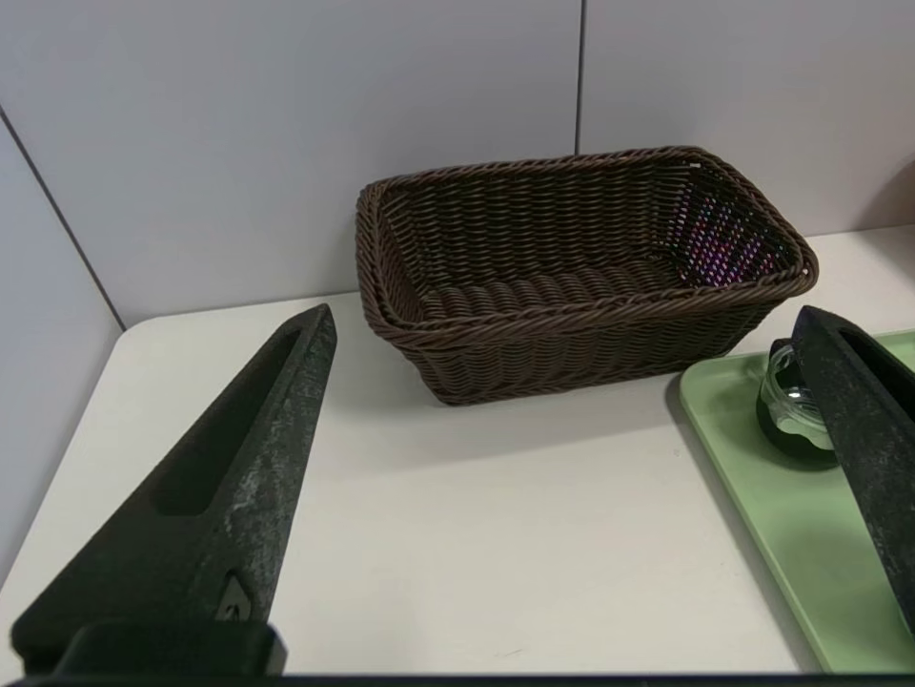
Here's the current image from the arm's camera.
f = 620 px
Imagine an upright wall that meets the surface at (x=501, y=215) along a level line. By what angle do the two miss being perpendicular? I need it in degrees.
85
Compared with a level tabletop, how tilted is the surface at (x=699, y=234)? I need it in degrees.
78
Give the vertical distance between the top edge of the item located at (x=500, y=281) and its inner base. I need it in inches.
3.6
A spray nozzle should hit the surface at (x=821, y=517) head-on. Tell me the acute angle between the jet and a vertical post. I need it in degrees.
0
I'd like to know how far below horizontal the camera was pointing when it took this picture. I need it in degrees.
41
